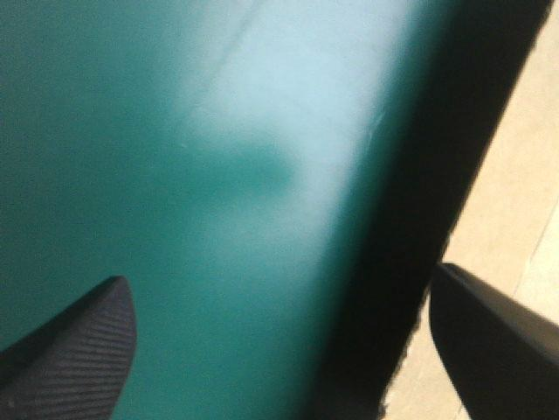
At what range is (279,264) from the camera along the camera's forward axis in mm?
187

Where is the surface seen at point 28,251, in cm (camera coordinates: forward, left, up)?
(16.0, 9.1, -2.3)

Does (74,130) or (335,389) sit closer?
(74,130)

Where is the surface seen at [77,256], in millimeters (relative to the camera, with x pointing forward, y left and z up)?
(165, 75, -26)

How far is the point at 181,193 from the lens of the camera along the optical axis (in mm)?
169

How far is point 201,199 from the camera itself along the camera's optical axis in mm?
172

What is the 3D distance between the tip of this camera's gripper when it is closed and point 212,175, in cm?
6.8

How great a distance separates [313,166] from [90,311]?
0.108 meters

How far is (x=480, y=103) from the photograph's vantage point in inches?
7.48

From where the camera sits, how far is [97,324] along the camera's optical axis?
9.7 centimetres

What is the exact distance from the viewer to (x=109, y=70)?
0.154 metres

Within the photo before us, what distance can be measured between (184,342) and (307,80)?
121mm

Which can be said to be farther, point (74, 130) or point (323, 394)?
point (323, 394)

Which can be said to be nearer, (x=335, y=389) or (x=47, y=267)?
(x=47, y=267)

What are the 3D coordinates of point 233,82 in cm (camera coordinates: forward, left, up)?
(16.3, 1.6, 4.0)

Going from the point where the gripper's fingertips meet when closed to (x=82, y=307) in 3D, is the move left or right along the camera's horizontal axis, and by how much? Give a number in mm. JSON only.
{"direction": "left", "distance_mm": 44}

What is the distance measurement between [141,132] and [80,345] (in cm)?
8.9

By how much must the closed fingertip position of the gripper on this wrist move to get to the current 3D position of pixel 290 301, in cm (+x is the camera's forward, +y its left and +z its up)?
(7.3, -0.5, -1.9)

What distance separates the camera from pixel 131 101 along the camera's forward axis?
0.516ft

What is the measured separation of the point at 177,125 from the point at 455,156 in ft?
0.398

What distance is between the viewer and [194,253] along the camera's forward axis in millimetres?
177

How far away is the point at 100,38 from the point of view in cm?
15.1

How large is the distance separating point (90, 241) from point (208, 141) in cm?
5.9

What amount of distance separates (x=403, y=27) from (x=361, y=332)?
13.7 cm

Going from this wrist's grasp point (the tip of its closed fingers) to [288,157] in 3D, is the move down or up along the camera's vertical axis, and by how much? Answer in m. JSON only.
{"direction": "up", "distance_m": 0.044}
